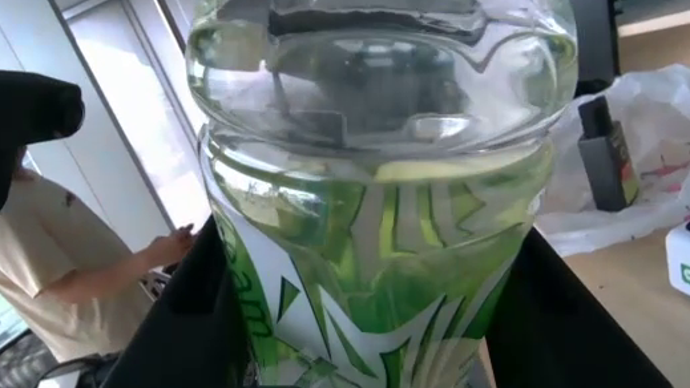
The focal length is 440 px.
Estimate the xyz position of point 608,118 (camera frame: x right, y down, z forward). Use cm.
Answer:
(32.8, -9.4, 55.4)

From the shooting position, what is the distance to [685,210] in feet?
1.419

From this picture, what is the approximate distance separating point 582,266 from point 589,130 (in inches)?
7.12

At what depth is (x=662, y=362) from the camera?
33.4 cm

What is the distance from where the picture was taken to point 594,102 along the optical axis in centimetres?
55.6

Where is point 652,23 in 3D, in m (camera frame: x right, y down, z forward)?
(0.507, -0.282, 0.736)

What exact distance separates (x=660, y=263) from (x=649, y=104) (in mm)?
254

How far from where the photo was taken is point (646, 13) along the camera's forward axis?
30.40 inches

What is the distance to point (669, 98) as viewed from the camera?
0.569 meters

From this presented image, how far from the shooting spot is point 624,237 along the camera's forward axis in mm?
424

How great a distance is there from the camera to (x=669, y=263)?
383mm

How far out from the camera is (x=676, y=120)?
0.573 meters

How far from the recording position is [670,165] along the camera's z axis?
0.601m

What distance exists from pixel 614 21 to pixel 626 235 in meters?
0.558

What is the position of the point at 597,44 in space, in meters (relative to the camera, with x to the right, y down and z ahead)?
(0.479, -0.285, 0.844)
